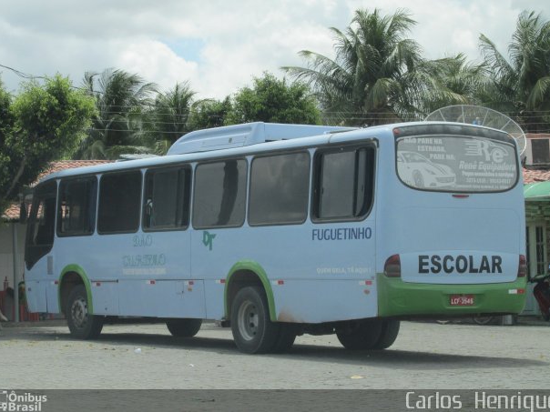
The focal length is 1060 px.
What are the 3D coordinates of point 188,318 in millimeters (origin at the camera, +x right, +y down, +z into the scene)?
(-1467, 1925, 18012)

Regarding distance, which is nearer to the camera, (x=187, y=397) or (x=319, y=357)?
(x=187, y=397)

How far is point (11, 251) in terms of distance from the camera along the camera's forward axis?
94.7ft

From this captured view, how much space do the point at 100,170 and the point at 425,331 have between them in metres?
7.79

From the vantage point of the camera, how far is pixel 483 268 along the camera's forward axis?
44.7ft

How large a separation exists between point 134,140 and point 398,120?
13608mm

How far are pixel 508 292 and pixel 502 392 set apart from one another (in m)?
3.95

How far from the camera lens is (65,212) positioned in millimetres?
19693

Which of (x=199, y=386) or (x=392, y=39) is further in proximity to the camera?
(x=392, y=39)

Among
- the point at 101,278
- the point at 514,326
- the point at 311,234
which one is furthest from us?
the point at 514,326

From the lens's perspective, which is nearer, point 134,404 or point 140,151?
point 134,404

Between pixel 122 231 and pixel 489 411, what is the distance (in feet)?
34.0

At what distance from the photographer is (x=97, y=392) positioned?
1063 cm

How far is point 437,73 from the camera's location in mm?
44080

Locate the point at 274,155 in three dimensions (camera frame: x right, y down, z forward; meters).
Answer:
(-0.01, -0.73, 15.15)

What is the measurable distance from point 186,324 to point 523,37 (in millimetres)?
31512

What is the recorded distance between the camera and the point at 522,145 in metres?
21.5

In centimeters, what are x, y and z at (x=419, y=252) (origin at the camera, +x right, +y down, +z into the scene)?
(181, 58, 1322)

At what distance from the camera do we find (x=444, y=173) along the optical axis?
44.5 feet

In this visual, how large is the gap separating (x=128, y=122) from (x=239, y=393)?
133 feet

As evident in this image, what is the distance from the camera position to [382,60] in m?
43.5

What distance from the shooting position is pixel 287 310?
47.7 feet

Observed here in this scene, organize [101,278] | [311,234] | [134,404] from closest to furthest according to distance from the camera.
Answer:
[134,404] → [311,234] → [101,278]
